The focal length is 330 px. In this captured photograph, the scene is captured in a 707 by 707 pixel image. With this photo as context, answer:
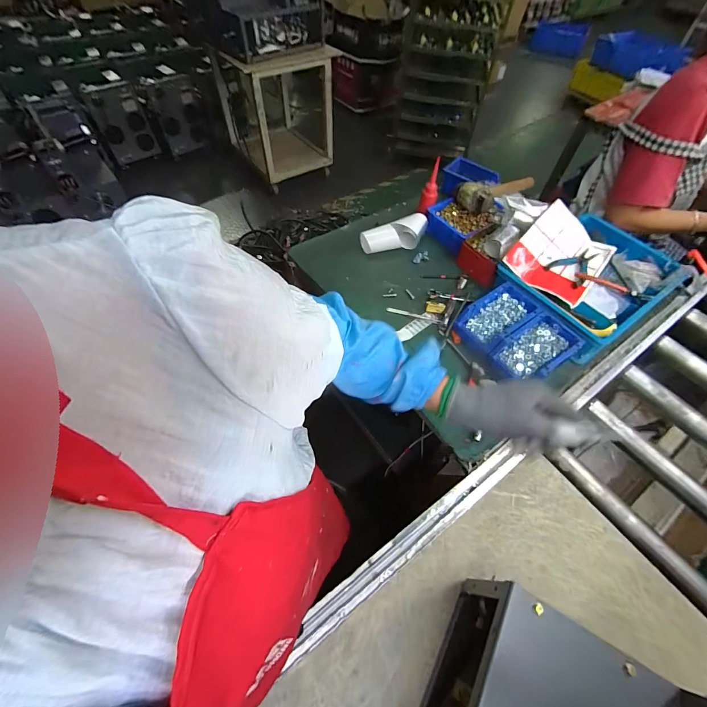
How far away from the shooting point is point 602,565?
53.7cm

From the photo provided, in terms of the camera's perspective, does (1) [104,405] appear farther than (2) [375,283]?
No

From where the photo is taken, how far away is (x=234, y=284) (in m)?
0.17

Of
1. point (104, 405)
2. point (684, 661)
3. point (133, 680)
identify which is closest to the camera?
point (104, 405)

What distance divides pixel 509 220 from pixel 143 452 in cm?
95.2

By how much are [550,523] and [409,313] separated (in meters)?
0.49

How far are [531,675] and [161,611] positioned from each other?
1.561 ft

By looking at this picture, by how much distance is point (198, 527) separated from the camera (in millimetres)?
162

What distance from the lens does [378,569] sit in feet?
1.75

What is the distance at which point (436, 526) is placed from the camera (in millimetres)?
569

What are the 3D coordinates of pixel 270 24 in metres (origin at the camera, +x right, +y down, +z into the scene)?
(-0.450, -1.790, 1.792)

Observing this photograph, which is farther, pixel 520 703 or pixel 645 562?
pixel 645 562

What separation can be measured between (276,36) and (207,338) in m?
2.49

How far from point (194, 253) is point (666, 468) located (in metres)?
0.89

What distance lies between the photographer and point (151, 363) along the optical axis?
144 mm

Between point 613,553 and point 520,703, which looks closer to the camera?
point 520,703

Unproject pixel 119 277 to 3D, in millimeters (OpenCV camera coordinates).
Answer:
(-96, -31, 135)

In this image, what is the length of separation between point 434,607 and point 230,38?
262.4 centimetres

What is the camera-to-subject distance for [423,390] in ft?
1.23

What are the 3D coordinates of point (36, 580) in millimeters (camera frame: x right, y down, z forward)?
(-112, 80, 117)

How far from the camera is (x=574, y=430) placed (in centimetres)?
35.1

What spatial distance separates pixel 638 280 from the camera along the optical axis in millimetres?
782

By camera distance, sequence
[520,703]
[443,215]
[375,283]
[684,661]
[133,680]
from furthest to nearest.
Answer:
[443,215] > [375,283] > [684,661] > [520,703] > [133,680]
